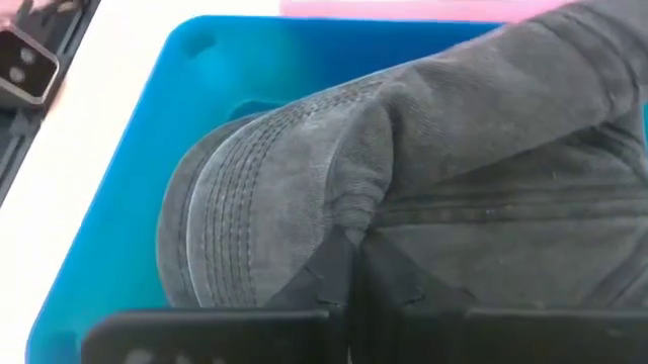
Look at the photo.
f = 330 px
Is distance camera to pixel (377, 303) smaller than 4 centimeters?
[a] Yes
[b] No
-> b
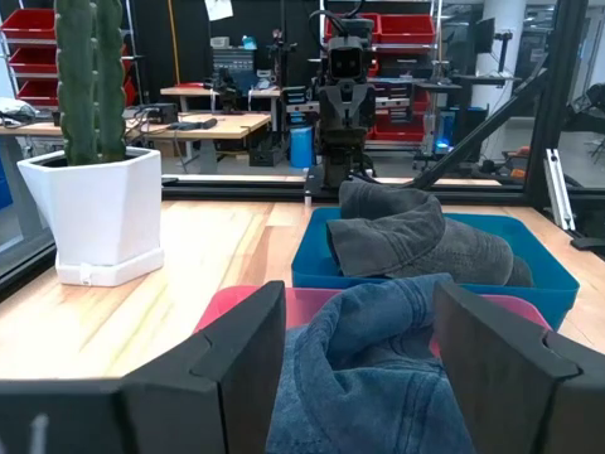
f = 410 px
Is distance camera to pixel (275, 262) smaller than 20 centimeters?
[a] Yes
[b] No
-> b
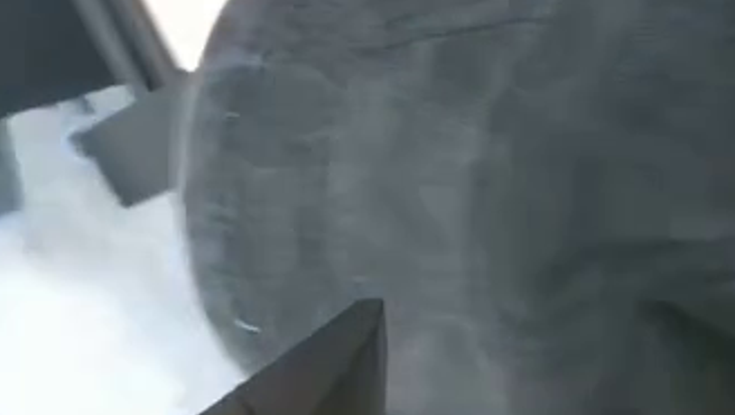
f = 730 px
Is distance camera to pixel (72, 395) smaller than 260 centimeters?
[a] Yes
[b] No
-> a
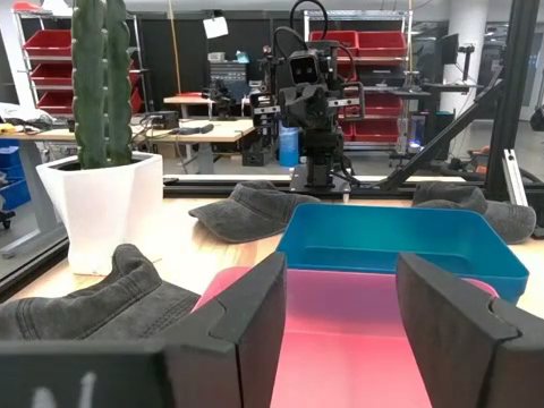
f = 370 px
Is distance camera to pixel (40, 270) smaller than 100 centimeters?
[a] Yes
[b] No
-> a
